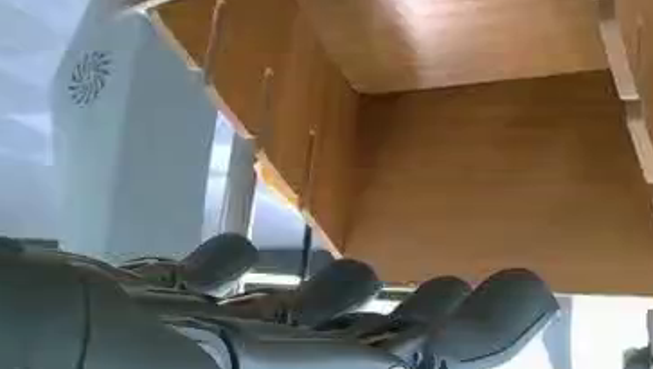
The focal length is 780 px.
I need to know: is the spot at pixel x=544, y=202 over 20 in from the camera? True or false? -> False
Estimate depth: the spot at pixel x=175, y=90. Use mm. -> Close to 1236 mm.
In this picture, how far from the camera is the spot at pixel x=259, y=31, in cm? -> Its depth is about 20.8 cm.
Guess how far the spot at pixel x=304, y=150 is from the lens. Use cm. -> It's about 22.5 cm away.
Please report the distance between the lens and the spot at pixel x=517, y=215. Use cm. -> That's 21.3 cm.
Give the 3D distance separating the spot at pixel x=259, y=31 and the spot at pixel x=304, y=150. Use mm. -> That's roughly 38 mm.
